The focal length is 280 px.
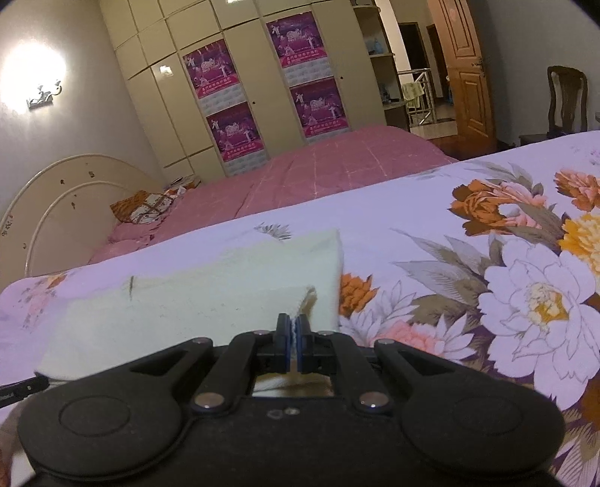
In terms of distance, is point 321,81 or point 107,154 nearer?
point 107,154

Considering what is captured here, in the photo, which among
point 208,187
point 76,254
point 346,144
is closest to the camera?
point 76,254

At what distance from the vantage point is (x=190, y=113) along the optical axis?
2.04 meters

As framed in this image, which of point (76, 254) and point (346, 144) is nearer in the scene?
point (76, 254)

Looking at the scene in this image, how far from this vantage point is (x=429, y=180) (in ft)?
1.05

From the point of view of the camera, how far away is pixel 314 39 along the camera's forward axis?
5.696ft

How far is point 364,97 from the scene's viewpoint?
2044 mm

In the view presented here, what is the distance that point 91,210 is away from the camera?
52.97 inches

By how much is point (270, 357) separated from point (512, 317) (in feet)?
0.53

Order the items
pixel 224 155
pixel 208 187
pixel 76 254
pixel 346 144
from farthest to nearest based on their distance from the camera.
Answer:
pixel 224 155
pixel 208 187
pixel 346 144
pixel 76 254

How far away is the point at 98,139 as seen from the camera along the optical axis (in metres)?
1.49

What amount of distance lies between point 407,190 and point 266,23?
2.23 meters

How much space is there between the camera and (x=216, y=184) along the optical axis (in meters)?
1.84

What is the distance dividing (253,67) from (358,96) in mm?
900

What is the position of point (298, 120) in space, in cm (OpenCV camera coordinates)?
(2.3, -113.7, 214.1)

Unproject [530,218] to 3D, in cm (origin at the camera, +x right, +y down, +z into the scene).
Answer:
(23.4, -3.9, 20.4)

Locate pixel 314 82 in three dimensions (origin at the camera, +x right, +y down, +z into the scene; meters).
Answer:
(0.156, -1.420, 1.963)

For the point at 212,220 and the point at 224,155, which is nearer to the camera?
the point at 212,220

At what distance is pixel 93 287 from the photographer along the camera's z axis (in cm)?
37.1

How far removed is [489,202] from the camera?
244mm

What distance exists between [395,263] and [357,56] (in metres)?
2.34

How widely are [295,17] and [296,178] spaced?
155.9 centimetres

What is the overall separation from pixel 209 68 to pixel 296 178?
1.49 m
